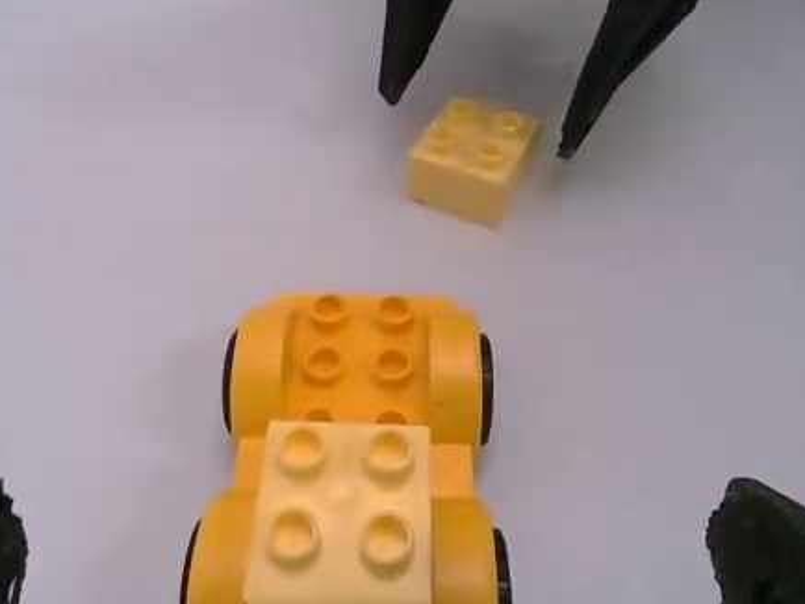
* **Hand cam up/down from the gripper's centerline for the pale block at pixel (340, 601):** Down.
